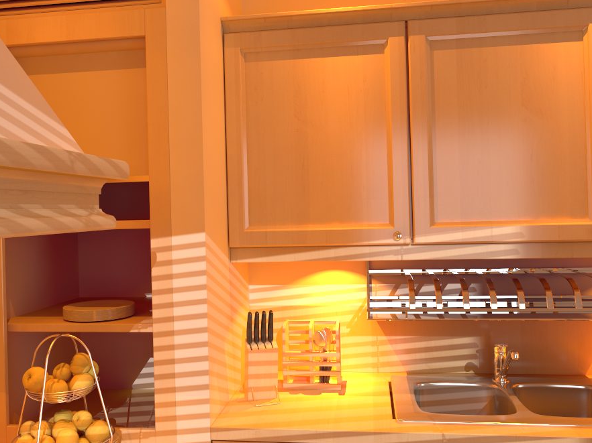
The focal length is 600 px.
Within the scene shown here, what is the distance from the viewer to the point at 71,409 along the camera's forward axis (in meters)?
2.14

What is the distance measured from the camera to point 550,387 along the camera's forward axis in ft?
6.67

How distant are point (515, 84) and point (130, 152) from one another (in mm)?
1208

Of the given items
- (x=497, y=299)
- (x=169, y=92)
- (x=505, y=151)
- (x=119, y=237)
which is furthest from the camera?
(x=119, y=237)

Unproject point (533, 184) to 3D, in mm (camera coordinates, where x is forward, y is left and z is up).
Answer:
(1857, -734, 115)

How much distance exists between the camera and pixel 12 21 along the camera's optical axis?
1765mm

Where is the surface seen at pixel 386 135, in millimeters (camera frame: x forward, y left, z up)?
(1909, -289, 276)

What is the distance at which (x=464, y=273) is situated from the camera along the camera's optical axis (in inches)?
86.3

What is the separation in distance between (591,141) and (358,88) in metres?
0.73

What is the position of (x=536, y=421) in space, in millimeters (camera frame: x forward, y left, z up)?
(1680, -667, -556)

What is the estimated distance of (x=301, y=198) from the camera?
1947mm

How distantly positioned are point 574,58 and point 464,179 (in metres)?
0.49

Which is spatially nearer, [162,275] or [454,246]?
[162,275]

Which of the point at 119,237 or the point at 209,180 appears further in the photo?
the point at 119,237

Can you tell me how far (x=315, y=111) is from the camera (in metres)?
1.94

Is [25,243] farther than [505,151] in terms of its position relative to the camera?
Yes

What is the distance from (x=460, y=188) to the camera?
188 cm

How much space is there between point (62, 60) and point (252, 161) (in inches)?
26.4

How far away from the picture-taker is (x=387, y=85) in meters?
1.90

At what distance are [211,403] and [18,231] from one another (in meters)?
1.05

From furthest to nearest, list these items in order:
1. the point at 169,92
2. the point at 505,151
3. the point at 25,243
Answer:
the point at 25,243 > the point at 505,151 > the point at 169,92

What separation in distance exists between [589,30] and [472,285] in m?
0.94

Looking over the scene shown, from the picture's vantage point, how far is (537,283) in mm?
2173
